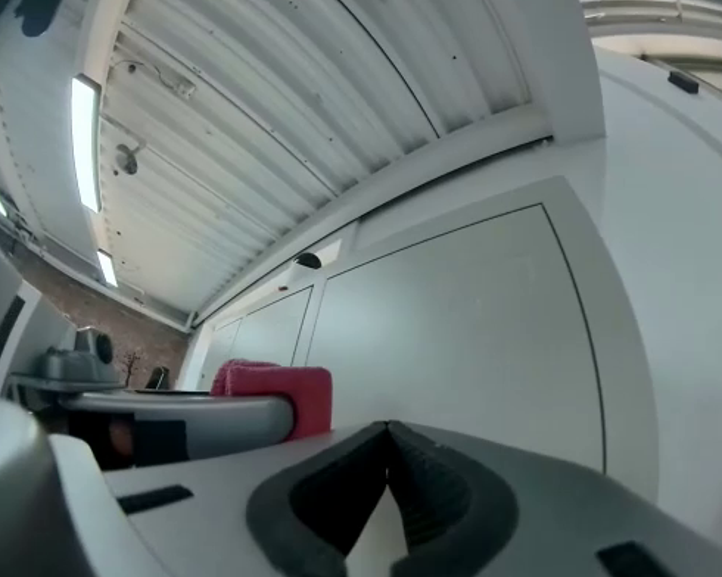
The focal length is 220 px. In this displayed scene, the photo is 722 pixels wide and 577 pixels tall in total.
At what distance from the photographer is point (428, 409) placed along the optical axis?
0.434 feet

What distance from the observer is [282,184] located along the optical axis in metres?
1.405

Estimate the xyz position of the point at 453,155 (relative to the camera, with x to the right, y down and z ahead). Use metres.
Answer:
(0.405, -0.625, 0.908)

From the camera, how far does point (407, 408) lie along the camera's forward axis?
0.143 meters

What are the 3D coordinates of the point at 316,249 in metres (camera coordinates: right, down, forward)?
(-0.302, -0.264, 1.501)

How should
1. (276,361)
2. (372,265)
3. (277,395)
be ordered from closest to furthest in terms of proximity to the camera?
(277,395)
(372,265)
(276,361)

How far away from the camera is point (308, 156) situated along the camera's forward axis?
48.00 inches

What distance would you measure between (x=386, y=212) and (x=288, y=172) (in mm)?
686

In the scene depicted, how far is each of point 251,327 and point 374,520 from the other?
1.311 ft

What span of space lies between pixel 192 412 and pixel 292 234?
1.714 metres

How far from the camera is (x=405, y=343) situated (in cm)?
17.2

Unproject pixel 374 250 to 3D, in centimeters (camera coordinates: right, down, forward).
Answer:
(1.6, -4.5, 26.4)

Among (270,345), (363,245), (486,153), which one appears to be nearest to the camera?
(270,345)

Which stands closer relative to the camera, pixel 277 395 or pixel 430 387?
pixel 277 395

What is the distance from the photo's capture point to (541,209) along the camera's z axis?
145 mm

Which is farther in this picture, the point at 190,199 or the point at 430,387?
the point at 190,199

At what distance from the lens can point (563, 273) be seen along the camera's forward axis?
11.3cm

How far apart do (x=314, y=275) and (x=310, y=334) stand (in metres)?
0.103

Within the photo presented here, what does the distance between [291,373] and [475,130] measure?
122.0 centimetres

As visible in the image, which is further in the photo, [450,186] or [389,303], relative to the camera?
[450,186]

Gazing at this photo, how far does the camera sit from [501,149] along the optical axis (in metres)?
0.808

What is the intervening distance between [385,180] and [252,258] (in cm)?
160.5

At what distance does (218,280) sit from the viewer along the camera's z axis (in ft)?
8.708
